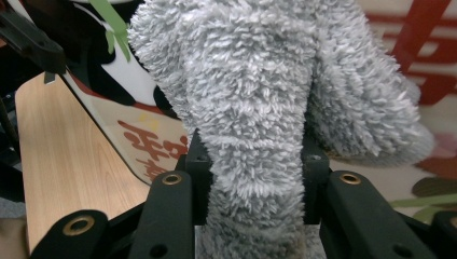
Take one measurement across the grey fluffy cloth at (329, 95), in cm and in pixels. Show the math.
Actual size ≈ 6.4 cm
Opposite edges: (201, 136), (400, 73)
Size in the image = sqrt((400 - 201)^2 + (136 - 73)^2) = 209 px
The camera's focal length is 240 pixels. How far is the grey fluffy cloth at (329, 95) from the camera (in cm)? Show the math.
Distance from the camera = focal length * actual size / size in the image = 240 * 6.4 / 209 = 7.3 cm
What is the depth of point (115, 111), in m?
0.187
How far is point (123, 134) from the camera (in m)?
0.213
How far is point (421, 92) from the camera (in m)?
0.071
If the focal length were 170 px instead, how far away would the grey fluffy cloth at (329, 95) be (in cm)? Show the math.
Distance from the camera = focal length * actual size / size in the image = 170 * 6.4 / 209 = 5.2 cm
